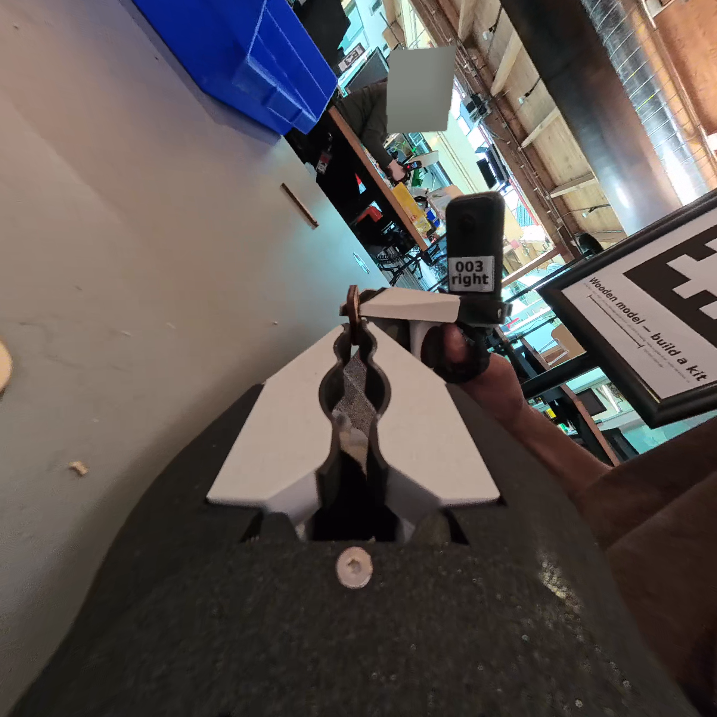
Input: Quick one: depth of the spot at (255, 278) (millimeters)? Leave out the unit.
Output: 177
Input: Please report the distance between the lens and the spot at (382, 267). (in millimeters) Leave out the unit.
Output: 2746
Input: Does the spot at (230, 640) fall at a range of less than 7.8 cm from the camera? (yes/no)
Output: yes
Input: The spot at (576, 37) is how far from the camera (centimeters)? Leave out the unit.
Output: 276.7
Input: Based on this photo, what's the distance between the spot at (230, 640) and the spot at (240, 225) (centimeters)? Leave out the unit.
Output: 20.7
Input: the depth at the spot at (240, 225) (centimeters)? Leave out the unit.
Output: 19.6
